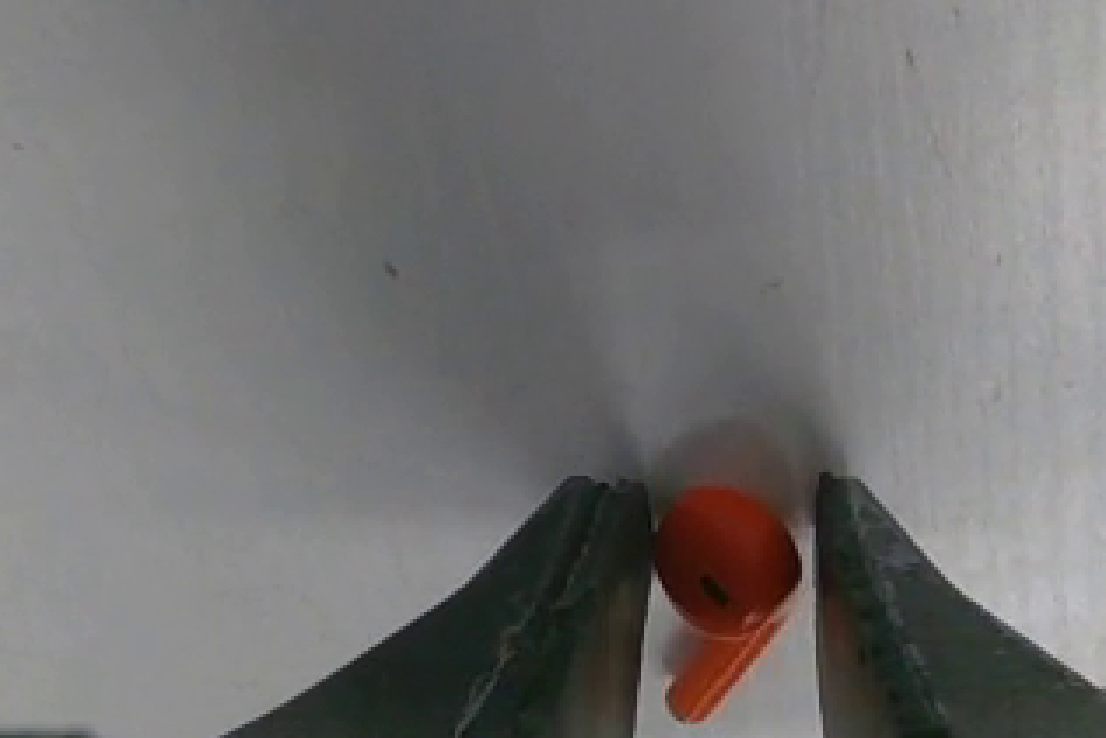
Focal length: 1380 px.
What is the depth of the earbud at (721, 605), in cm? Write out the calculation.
True size ≈ 1.2 cm
Opposite edges: (673, 605), (785, 605)
Size in pixels = 785 - 673 = 112 px
Depth = focal length * true size / size in pixels = 1380 * 1.2 / 112 = 14.8 cm
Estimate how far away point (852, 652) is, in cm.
9.3
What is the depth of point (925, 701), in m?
0.084
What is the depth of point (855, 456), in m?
0.147
